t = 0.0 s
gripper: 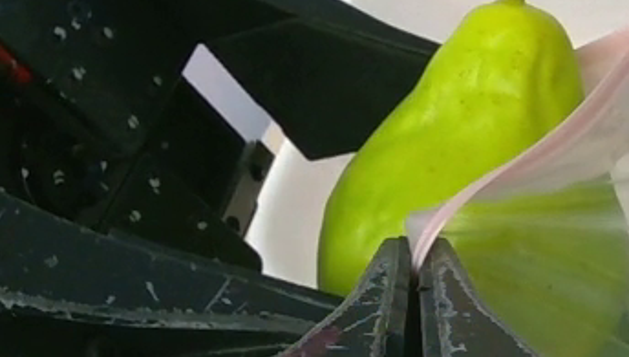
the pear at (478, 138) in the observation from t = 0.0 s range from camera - 168 mm
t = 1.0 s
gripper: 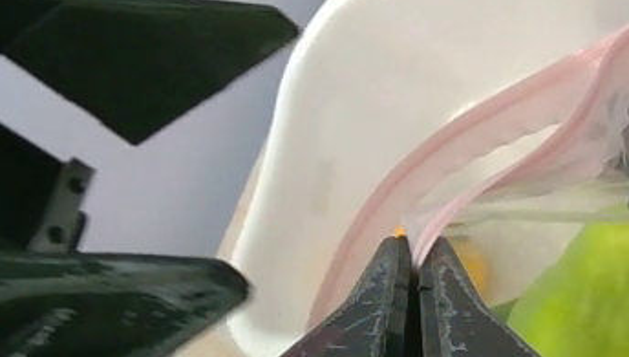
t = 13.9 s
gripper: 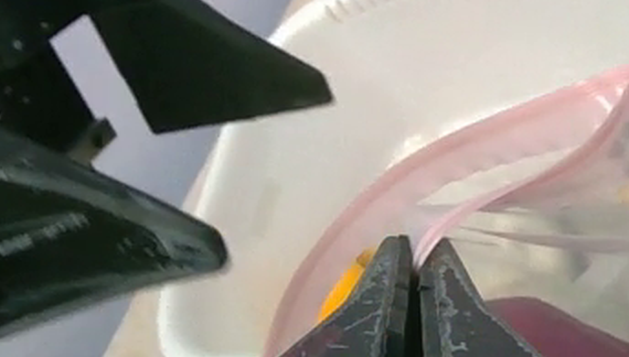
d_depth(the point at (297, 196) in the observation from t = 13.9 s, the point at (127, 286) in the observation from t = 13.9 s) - 381 mm
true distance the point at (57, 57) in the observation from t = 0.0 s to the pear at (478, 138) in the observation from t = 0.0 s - 97 mm
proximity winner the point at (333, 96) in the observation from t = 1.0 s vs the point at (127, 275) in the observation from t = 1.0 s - the point at (127, 275) in the observation from t = 1.0 s
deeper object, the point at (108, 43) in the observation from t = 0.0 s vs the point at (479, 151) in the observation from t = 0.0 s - the point at (108, 43) in the observation from t = 0.0 s
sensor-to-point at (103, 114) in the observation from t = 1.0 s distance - 267 mm
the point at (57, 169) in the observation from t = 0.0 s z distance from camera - 196 mm
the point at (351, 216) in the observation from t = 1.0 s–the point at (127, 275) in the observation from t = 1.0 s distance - 411 mm
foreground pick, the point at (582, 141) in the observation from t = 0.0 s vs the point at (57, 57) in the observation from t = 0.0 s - the point at (582, 141) in the observation from t = 0.0 s
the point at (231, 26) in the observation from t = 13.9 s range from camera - 275 mm
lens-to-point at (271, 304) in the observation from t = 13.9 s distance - 554 mm
